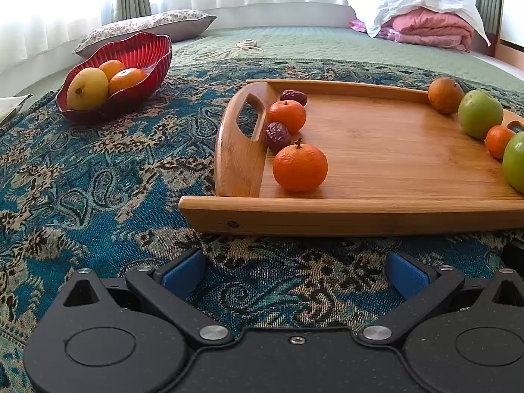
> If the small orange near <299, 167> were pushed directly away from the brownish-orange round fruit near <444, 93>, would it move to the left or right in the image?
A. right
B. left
B.
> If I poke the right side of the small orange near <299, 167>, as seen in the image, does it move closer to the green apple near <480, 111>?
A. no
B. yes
A.
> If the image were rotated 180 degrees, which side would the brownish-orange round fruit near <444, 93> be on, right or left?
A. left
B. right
A.
